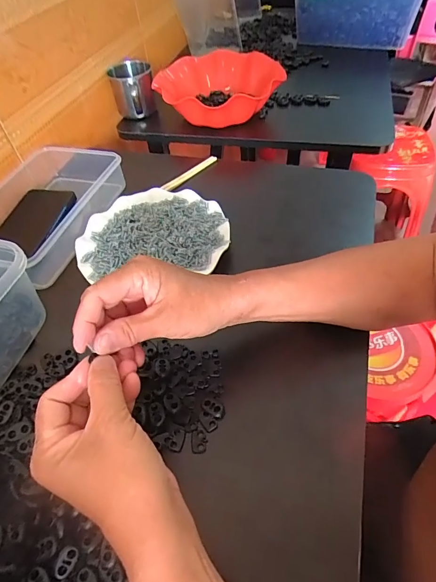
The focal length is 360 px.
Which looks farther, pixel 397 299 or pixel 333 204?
pixel 333 204

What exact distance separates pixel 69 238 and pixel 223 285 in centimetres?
26.2

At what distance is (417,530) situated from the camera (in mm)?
324

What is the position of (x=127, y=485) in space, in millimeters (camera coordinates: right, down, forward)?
(-50, 108, 203)

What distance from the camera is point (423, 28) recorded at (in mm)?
1963

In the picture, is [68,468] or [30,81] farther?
[30,81]

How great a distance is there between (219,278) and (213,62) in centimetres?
62.7

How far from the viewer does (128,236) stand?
0.440 metres

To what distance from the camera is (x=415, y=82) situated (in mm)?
1783

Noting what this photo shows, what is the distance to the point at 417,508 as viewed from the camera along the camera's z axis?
331 mm

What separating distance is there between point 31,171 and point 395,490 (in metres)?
0.645

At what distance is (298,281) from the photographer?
306mm

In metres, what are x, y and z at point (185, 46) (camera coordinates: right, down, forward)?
(-0.081, -0.603, 0.898)

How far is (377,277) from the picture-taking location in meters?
0.321

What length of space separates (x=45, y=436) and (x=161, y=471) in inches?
3.02

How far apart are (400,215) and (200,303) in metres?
1.550

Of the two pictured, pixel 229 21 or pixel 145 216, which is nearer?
pixel 145 216

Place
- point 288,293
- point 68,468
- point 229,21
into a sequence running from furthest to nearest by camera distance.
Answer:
point 229,21 → point 288,293 → point 68,468

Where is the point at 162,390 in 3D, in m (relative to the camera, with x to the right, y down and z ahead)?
(-0.051, 0.090, 0.330)

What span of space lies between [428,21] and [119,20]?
2.051m

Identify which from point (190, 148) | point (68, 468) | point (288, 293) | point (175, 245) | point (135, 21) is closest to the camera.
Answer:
point (68, 468)

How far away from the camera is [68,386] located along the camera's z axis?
0.817ft

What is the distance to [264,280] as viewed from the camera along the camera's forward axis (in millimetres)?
301
